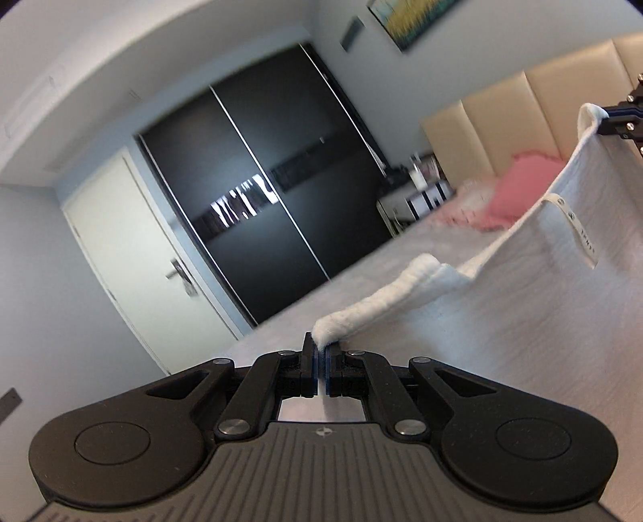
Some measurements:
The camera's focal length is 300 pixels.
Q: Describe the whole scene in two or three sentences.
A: A black gripper in the foreground pinches the edge of a pale cloth in a bedroom, while another black gripper holds the cloth at the right edge of the view. Behind it are a bed with pink pillows and a beige padded headboard, a small bedside table, a dark wardrobe and a white door. The walls are pale grey, and part of a picture hangs above the bed.
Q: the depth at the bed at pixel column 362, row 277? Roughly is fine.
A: The photo places the bed at pixel column 362, row 277 at a depth of 5 feet.
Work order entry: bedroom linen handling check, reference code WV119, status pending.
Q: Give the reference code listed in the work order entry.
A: WV119
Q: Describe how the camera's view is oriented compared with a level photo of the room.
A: The room looks tilted
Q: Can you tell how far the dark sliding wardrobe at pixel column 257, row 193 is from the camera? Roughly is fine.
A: The z-distance from the camera to the dark sliding wardrobe at pixel column 257, row 193 is 8 feet.
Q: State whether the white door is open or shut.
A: Shut
